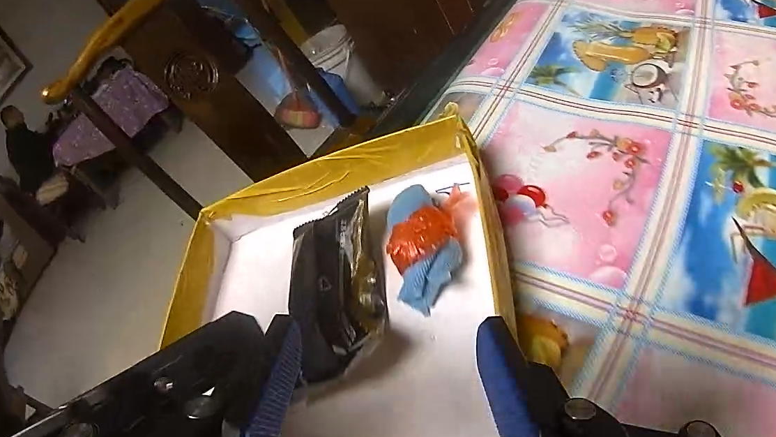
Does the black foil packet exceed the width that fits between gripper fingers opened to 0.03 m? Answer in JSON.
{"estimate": true}
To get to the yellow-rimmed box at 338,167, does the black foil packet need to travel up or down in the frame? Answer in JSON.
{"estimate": "up"}
